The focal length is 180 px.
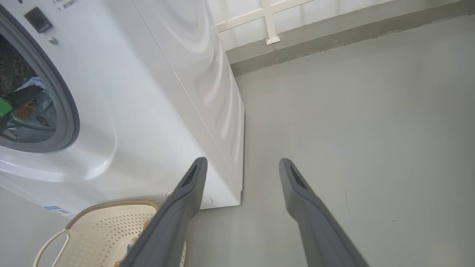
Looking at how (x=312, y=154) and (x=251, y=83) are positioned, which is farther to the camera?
(x=251, y=83)

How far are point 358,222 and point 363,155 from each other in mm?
162

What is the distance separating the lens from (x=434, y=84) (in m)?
0.492

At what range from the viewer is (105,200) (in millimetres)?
433

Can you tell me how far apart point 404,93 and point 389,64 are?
0.587ft

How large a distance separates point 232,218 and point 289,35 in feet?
2.934

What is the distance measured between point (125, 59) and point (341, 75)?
2.344 feet

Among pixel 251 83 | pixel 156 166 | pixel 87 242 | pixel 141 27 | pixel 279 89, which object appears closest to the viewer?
pixel 141 27

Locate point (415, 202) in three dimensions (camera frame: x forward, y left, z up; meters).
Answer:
(0.322, -0.332, -0.131)

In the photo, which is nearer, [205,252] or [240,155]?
[205,252]

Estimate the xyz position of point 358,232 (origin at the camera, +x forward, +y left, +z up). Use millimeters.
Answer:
(323, -224, -183)

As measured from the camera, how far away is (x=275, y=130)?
0.581 meters

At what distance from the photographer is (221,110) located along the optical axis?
16.72 inches

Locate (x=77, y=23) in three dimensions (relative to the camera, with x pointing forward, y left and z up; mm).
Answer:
(170, 157, 108)

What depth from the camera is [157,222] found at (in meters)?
0.061

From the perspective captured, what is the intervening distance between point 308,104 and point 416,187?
36.4 centimetres

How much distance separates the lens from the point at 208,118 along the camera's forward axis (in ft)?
1.103

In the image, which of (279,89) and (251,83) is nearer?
(279,89)

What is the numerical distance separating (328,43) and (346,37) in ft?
0.251

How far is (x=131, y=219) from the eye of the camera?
43.7cm

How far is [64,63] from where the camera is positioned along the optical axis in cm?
21.7

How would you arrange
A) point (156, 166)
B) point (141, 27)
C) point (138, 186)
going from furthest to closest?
point (138, 186)
point (156, 166)
point (141, 27)

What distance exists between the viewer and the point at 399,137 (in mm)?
422
